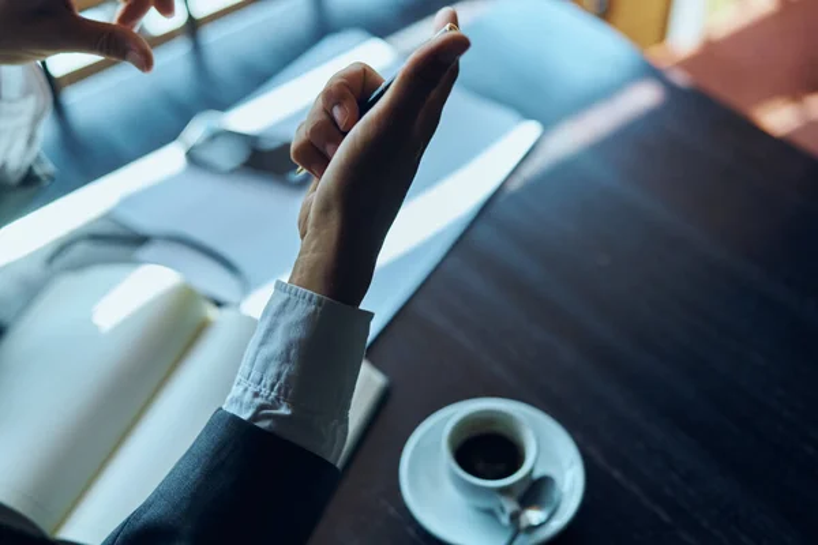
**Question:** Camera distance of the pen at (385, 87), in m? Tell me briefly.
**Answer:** About 0.767 m from the camera.

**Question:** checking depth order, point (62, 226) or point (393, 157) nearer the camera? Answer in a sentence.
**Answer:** Point (393, 157) is closest.

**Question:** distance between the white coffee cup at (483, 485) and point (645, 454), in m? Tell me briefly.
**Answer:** 0.127 m or so.

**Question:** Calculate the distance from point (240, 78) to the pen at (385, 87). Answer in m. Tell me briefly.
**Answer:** Around 0.419 m, point to point.

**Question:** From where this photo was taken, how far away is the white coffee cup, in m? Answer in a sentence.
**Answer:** The camera is 0.780 m from the white coffee cup.

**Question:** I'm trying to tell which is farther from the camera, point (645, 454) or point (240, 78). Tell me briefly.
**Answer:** Point (240, 78).

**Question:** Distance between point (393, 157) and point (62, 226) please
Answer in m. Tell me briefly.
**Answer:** Estimated: 0.374 m.

